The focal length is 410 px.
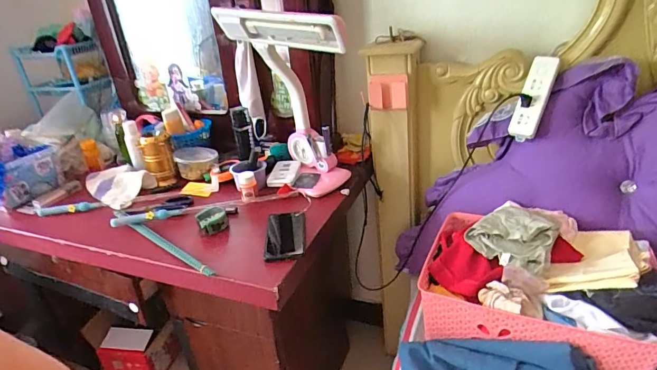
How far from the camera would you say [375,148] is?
3.915 ft

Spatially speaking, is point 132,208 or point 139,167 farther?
point 139,167

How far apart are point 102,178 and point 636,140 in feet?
4.224

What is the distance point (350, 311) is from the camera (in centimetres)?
156.8

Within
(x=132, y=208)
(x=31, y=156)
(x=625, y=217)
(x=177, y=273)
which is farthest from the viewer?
(x=31, y=156)

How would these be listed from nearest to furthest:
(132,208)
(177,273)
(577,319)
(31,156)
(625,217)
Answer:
(577,319)
(177,273)
(625,217)
(132,208)
(31,156)

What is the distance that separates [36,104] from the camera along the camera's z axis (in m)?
1.462

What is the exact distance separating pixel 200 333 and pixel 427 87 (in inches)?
32.99

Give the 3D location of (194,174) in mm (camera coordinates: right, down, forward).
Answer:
(-358, -27, 1105)

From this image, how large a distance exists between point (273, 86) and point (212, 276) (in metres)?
0.572

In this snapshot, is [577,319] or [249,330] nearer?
[577,319]

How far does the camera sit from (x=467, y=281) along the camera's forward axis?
0.785m

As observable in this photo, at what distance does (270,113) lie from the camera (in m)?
1.183

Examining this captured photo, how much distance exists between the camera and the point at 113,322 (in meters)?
1.459

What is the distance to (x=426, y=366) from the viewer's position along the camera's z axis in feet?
2.602

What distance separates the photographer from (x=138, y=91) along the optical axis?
137.3 cm

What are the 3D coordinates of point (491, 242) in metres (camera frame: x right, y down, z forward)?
(0.321, 0.113, 0.814)

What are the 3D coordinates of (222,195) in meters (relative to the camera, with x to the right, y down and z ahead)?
(-0.259, 0.026, 1.012)

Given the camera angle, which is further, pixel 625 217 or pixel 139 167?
pixel 139 167

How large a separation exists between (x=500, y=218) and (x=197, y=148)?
79.1 centimetres

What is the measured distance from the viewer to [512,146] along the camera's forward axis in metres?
0.955

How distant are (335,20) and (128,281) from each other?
0.737 metres

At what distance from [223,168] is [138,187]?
0.224 m
